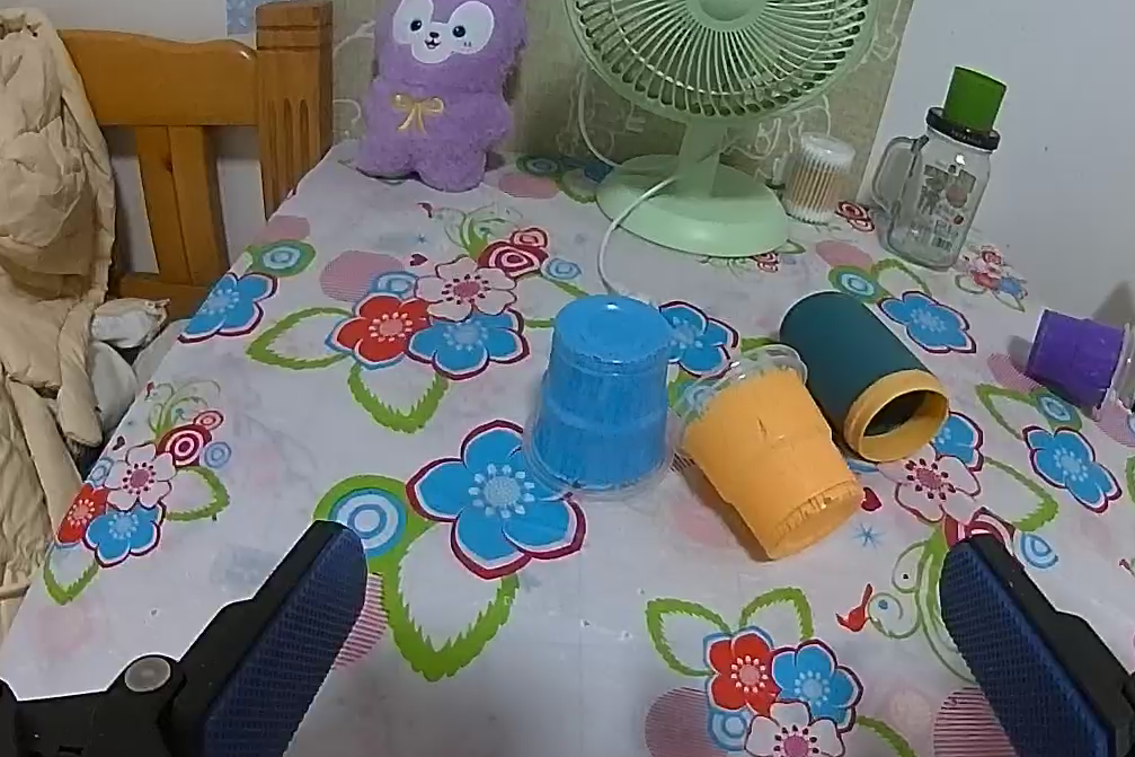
(1) Which is closer: the cotton-swab tub near x=818, y=177, the green fan near x=717, y=27?
Solution: the green fan
(2) Which is closer: the flowered tablecloth near x=528, y=669, the blue cup near x=605, y=404?
Solution: the flowered tablecloth
(3) Which is closer: the purple plush toy near x=444, y=70, the dark teal cup near x=861, y=378?
Solution: the dark teal cup
(4) Which is closer: the purple cup near x=1076, y=355, the orange cup near x=772, y=456?
Solution: the orange cup
